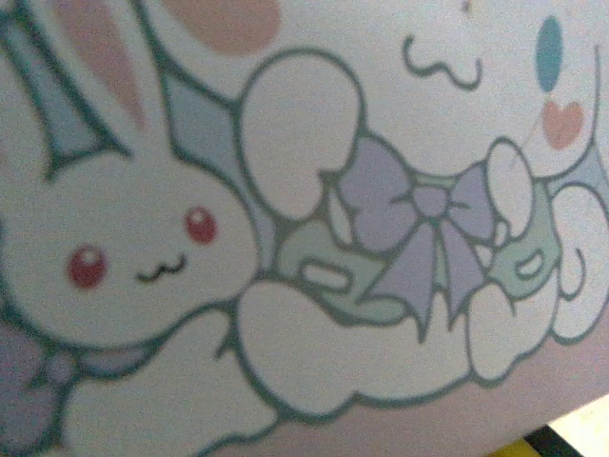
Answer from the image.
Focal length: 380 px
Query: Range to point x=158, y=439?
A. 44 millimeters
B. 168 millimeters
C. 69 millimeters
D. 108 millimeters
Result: A
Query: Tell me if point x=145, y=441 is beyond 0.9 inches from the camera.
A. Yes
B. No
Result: A
